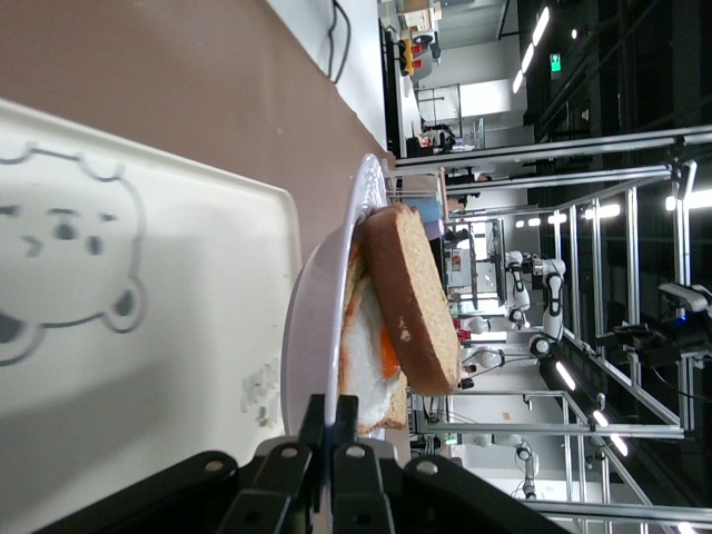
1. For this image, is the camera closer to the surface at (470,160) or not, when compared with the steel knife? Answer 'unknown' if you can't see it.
unknown
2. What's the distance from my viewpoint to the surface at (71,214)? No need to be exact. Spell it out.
twenty-two centimetres
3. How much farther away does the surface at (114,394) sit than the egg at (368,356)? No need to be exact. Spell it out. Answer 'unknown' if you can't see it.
three centimetres
